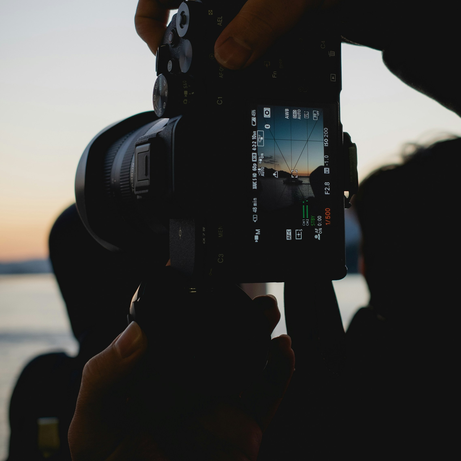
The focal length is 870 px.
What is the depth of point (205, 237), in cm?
36.6
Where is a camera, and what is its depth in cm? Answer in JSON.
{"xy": [232, 149], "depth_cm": 37.6}
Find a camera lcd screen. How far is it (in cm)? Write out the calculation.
Position in the image: (290, 175)
Endpoints: (290, 105), (290, 242)
Size in the image = 242 - 105 = 137 px
Physical size ≈ 6.1 cm
Depth = focal length * physical size / size in the image = 870 * 6.1 / 137 = 38.7 cm
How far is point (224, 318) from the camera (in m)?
0.358
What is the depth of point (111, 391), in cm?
33.5
